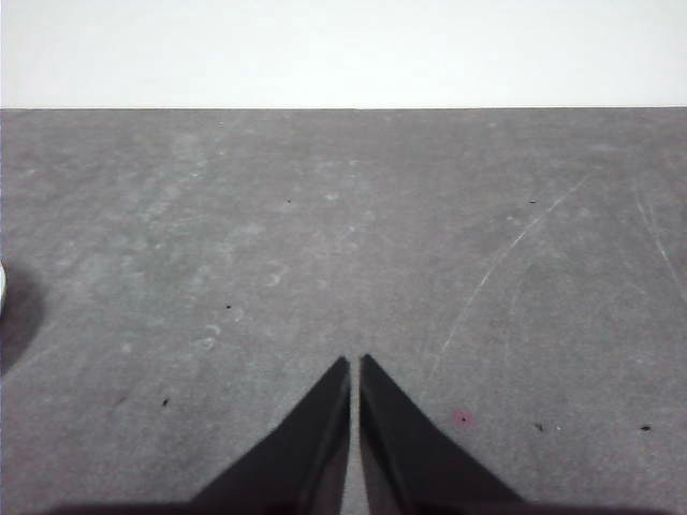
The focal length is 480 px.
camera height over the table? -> 20.8 centimetres
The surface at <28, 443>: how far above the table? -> 0.0 centimetres
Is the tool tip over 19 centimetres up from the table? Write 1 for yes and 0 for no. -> 0
